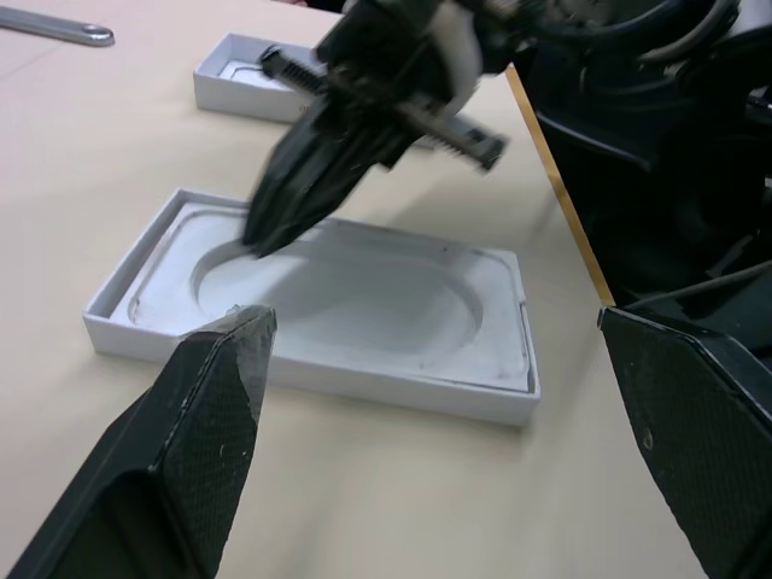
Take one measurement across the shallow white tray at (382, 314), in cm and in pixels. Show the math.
Physical span ≈ 17.7 cm
Edge pixels: (119, 266), (531, 342)
Span in the image = √((531 - 119)² + (342 - 266)²) = 419 px
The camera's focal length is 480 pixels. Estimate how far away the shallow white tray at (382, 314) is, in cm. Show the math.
Distance = focal length · physical span / span in the image = 480 · 17.7 / 419 = 20.3 cm
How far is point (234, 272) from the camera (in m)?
0.221
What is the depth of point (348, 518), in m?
0.154
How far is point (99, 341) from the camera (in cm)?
17.9
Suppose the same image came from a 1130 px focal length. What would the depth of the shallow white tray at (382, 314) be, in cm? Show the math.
Distance = focal length · physical span / span in the image = 1130 · 17.7 / 419 = 47.7 cm
